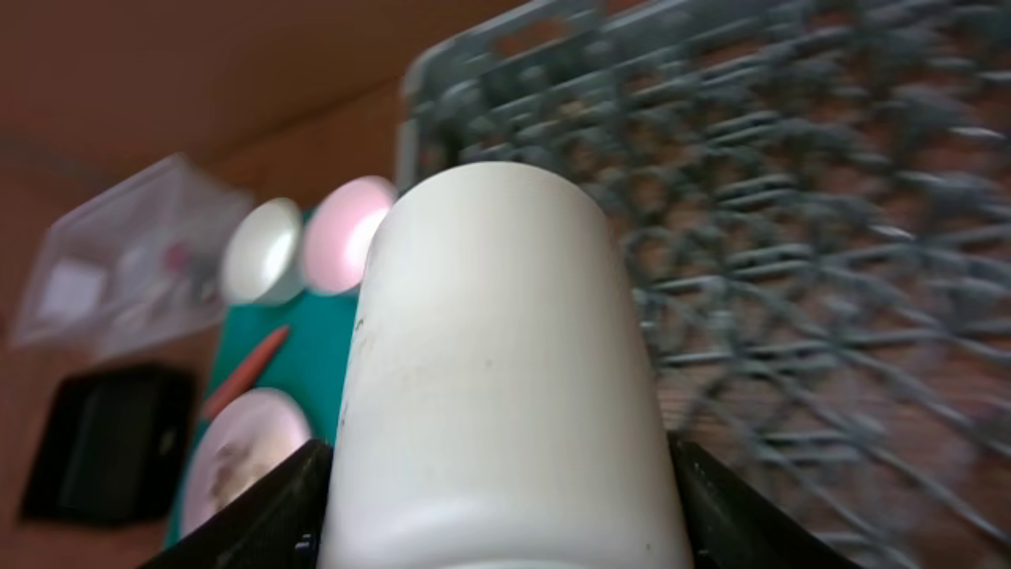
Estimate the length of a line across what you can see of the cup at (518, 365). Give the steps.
Actual span ≈ 5.7 cm
Edges: (348, 365), (650, 365)
Span in pixels = 650 − 348 = 302 px
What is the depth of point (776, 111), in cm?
36.5
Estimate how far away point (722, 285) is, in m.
0.35
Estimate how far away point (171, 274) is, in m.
0.57
